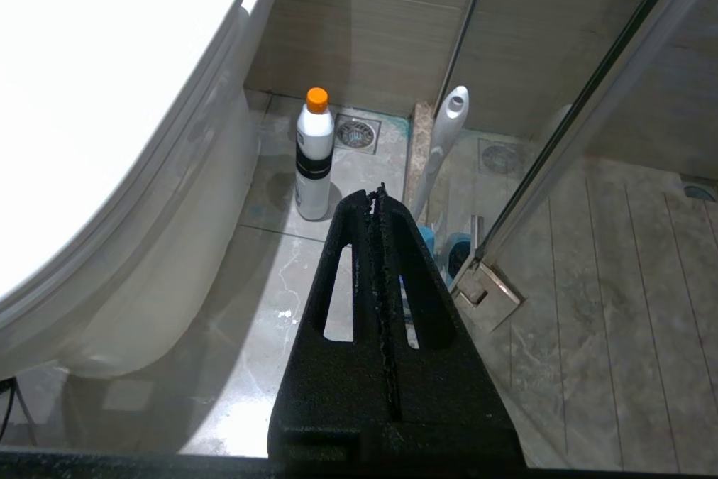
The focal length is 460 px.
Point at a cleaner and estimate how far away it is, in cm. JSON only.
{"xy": [314, 157], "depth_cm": 70.9}
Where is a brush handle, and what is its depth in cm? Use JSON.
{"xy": [445, 133], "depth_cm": 44.9}
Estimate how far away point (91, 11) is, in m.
0.469
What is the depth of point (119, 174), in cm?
35.7
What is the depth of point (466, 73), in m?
0.835
